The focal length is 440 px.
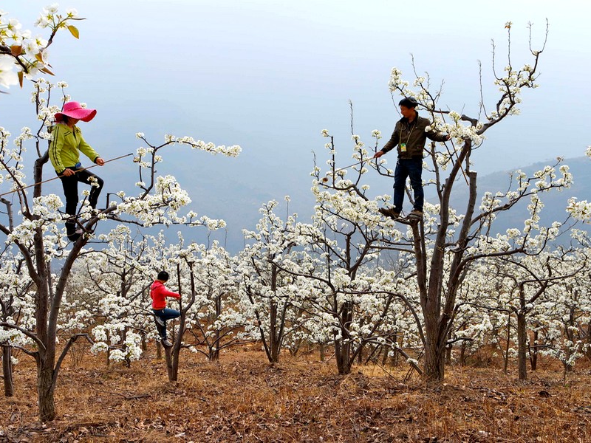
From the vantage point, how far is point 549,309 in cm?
1684

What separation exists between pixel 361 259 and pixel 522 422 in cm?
624

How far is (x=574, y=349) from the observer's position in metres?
17.7

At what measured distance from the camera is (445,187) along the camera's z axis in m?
8.44

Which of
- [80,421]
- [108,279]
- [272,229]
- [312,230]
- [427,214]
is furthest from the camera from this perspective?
[108,279]

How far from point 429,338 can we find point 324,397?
254cm

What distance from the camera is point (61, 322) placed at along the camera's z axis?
19.6m

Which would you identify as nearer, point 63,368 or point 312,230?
point 312,230

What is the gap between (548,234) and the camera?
10213 mm

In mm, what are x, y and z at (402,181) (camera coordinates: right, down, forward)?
(1917, -719, 7867)

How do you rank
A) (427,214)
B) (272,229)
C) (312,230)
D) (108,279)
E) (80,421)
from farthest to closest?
1. (108,279)
2. (272,229)
3. (312,230)
4. (427,214)
5. (80,421)

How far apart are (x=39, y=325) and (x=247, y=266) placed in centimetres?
1040

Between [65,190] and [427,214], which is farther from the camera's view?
[427,214]

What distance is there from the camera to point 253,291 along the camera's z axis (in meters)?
17.3

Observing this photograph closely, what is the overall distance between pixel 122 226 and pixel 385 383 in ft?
22.9

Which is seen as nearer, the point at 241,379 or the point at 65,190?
the point at 65,190

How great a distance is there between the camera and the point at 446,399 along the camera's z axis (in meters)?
7.93

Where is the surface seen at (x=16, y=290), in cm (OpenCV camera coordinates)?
(-780, 193, 1188)

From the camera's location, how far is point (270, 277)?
17942 mm

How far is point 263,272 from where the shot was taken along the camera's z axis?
18008 millimetres

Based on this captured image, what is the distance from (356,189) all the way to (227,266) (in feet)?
28.4

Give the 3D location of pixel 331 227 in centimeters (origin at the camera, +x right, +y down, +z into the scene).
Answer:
(107, 17, 1311)

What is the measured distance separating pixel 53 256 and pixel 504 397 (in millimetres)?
8500
